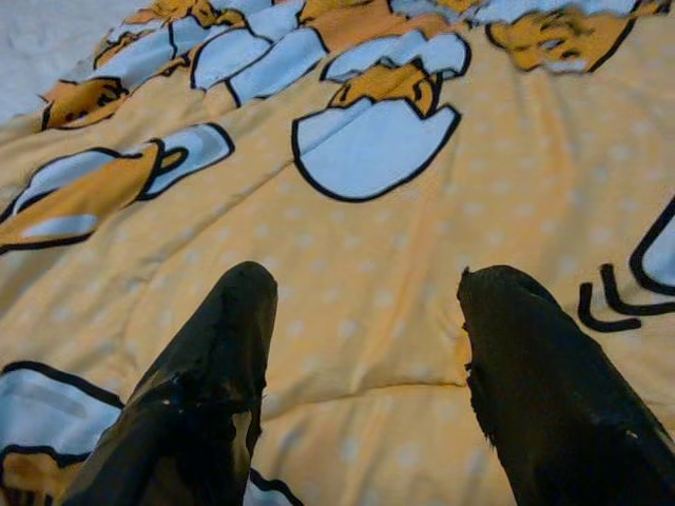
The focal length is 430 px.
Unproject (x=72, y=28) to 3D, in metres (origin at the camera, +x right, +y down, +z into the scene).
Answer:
(-0.482, -0.404, 0.773)

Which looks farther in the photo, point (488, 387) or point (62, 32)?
point (62, 32)

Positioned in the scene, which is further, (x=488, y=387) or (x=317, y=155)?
(x=317, y=155)

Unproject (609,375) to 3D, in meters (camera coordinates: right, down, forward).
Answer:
(0.041, 0.019, 0.063)

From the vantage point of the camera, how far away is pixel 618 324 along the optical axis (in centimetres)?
20.2

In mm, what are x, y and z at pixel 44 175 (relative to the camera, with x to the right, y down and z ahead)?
(-254, -65, 369)

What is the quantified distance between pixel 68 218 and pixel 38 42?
646mm

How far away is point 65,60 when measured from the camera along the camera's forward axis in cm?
64.8

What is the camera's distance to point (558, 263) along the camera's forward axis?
22.4 centimetres

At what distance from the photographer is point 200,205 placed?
0.318 m

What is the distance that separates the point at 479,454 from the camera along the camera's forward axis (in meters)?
0.181

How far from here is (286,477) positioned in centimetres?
20.4

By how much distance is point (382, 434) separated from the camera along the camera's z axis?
0.625 ft

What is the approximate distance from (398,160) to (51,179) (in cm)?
29.8

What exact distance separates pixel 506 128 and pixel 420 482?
240 mm

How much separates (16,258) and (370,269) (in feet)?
0.851

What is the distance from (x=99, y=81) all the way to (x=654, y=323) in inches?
22.04

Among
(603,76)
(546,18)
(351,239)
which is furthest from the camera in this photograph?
(546,18)

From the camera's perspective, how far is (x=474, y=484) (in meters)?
0.177

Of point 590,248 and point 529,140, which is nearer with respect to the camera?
point 590,248

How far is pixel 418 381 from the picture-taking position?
20.4 centimetres

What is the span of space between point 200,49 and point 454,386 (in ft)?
1.565

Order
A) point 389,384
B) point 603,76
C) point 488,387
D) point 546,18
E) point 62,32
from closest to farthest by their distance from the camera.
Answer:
1. point 488,387
2. point 389,384
3. point 603,76
4. point 546,18
5. point 62,32
